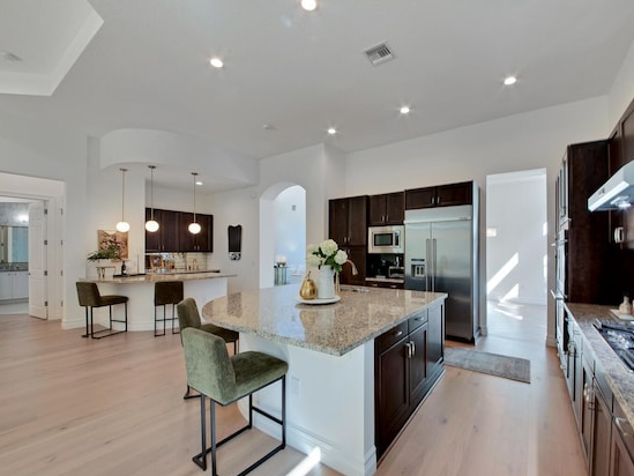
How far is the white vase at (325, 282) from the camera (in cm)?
271.1
